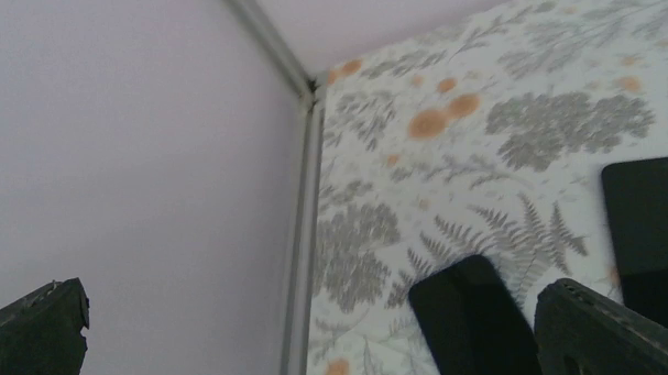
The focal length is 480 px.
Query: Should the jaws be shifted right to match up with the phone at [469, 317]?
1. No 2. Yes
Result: 2
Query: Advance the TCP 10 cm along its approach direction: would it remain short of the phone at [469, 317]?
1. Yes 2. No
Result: 1
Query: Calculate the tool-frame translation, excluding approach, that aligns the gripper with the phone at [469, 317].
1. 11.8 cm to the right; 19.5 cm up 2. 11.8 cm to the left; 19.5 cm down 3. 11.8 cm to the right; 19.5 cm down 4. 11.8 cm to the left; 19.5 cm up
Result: 3
